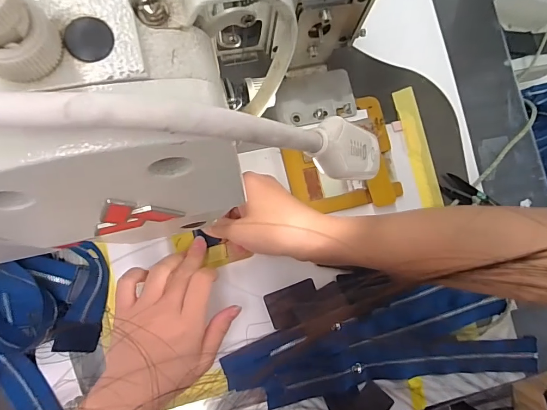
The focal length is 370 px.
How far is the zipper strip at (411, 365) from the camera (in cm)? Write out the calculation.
Edges: (263, 384), (537, 345)
Actual size: about 28.1 cm
Size in the image = sqrt((537 - 263)^2 + (384 - 345)^2) = 277 px
Distance = focal length * actual size / size in the image = 370 * 28.1 / 277 = 37.5 cm
